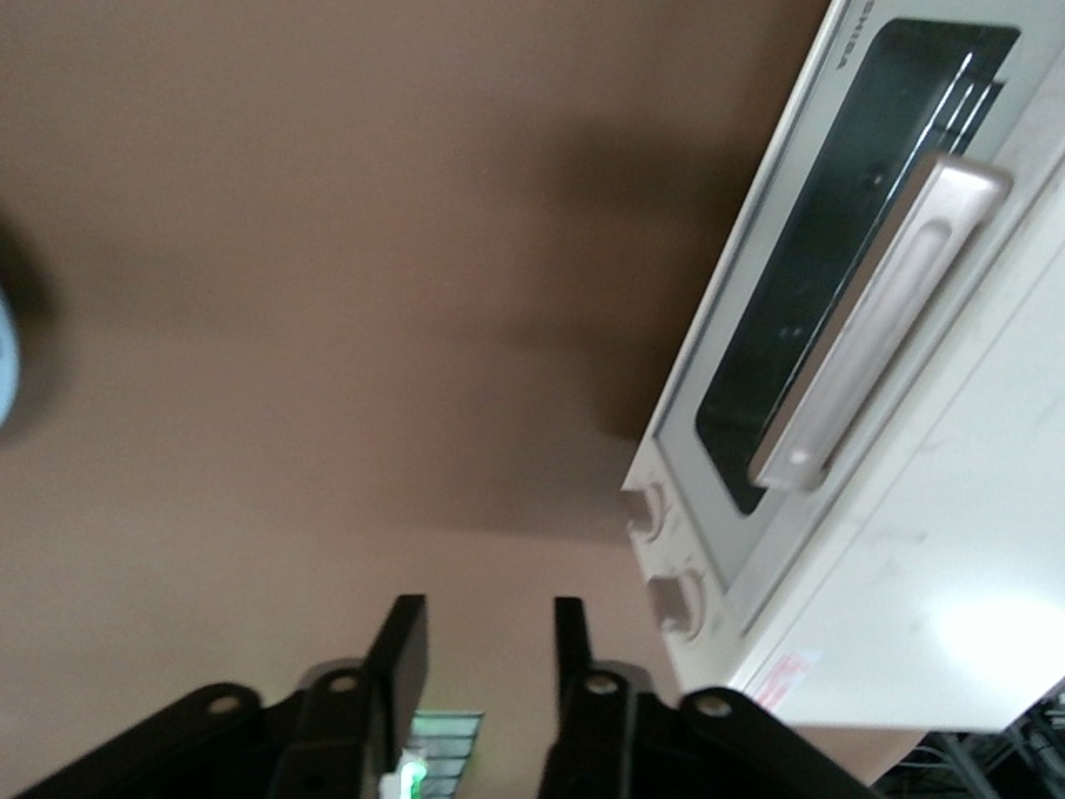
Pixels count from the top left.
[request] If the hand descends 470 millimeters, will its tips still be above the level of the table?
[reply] No.
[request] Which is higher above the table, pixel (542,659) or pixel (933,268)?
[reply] It's pixel (933,268).
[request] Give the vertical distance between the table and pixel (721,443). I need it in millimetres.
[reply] It's 107 millimeters up.
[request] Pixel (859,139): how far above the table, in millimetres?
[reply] It's 90 millimeters up.
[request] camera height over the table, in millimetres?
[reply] It's 366 millimeters up.
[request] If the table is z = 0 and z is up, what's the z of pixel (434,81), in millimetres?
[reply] It's 0 millimeters up.
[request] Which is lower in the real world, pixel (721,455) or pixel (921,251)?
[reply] It's pixel (721,455).
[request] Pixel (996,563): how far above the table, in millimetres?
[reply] Its height is 207 millimeters.
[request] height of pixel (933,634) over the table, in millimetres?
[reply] It's 207 millimeters up.
